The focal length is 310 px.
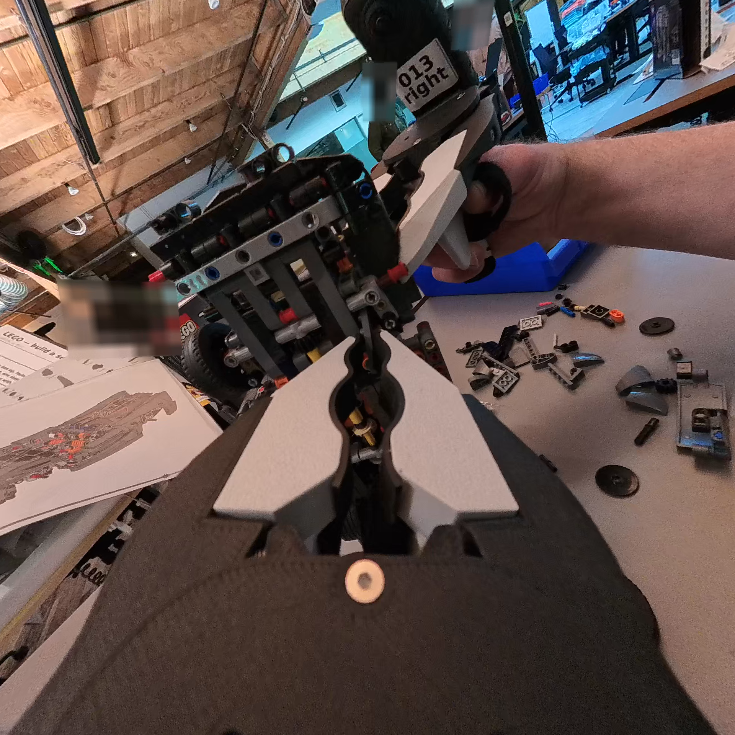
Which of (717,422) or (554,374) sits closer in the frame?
(717,422)

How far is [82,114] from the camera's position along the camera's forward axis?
3072 mm

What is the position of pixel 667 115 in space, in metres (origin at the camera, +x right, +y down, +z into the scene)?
(1.078, -0.906, 1.107)

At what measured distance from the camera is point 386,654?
42mm

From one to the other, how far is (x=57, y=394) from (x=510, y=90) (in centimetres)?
394.2

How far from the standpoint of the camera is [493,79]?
1812 millimetres

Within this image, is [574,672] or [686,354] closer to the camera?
[574,672]

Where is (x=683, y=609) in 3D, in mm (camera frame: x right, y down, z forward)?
(165, 126, 161)

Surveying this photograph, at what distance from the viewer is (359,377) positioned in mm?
141

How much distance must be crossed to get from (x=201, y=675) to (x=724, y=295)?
429 millimetres

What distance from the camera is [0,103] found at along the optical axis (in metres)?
2.93

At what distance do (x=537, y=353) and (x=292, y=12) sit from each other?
5713 millimetres

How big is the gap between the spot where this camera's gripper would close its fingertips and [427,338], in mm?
31

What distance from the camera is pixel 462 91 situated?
206 mm

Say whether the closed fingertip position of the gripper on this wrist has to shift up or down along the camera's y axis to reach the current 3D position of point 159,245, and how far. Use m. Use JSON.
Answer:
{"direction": "up", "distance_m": 0.033}

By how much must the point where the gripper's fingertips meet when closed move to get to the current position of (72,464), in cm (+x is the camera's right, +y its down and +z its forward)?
(-26.7, 10.3, 12.7)

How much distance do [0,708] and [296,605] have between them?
2.477 feet

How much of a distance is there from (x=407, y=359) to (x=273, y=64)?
6.42 m

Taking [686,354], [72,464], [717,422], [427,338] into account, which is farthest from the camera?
[72,464]

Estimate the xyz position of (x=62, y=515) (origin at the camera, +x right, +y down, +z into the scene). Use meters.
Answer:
(-0.260, 0.126, 0.263)

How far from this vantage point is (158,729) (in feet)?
0.12

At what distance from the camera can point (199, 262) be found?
0.13 metres

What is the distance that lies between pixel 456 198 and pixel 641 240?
0.563 ft

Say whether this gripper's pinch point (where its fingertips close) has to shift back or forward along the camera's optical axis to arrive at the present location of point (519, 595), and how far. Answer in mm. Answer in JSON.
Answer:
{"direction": "back", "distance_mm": 104}

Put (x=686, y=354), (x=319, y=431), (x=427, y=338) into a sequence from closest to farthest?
(x=319, y=431) → (x=427, y=338) → (x=686, y=354)

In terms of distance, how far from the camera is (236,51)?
14.487 ft

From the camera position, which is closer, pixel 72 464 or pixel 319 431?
pixel 319 431
